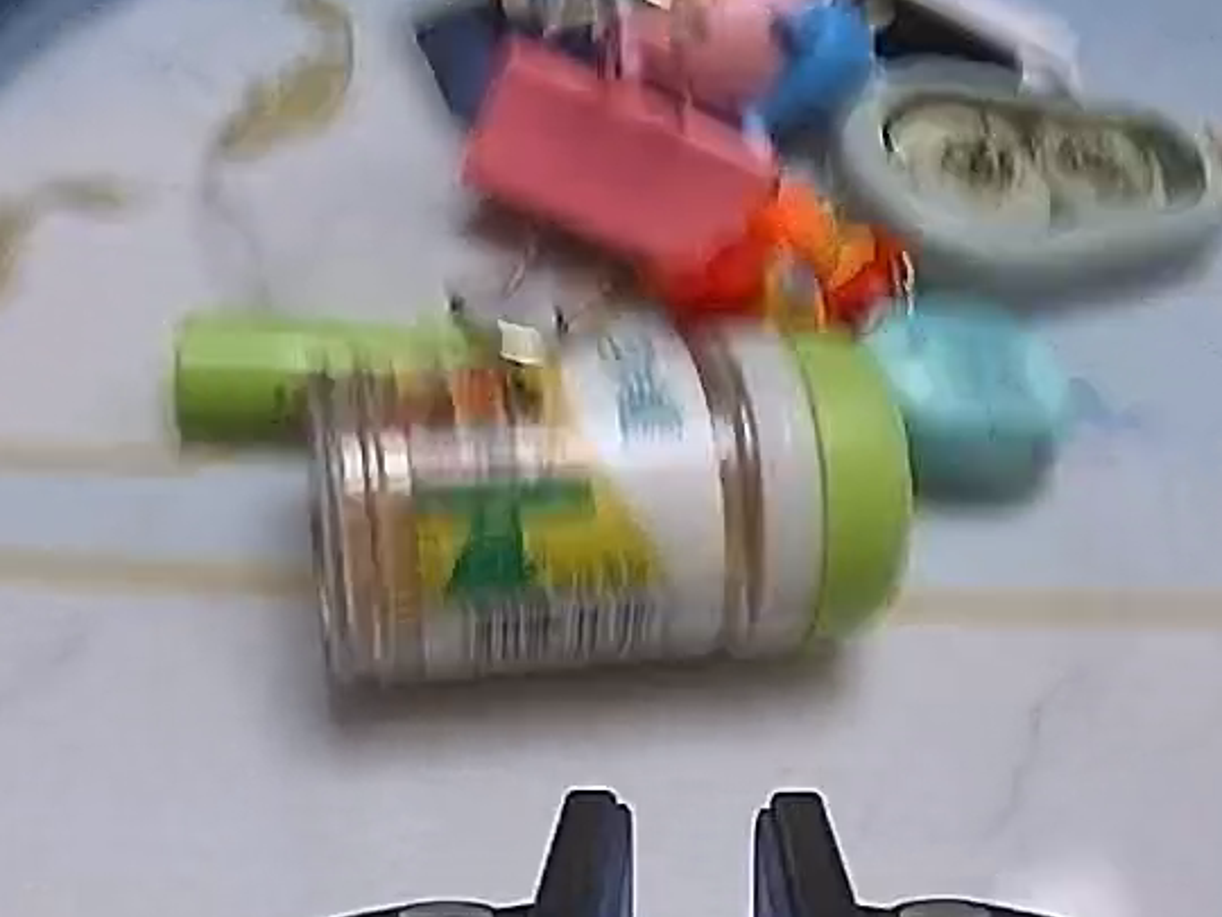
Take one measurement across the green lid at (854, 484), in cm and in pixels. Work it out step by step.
Actual size ≈ 4.1 cm
Edges: (843, 333), (866, 624)
Size in the image = sqrt((866 - 843)^2 + (624 - 333)^2) = 292 px
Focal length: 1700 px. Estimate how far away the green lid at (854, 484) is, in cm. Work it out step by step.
Depth = focal length * actual size / size in the image = 1700 * 4.1 / 292 = 23.9 cm
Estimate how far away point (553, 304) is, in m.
0.292
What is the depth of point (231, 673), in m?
0.239
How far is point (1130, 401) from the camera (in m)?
0.302
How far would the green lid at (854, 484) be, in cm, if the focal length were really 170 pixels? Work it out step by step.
Depth = focal length * actual size / size in the image = 170 * 4.1 / 292 = 2.4 cm
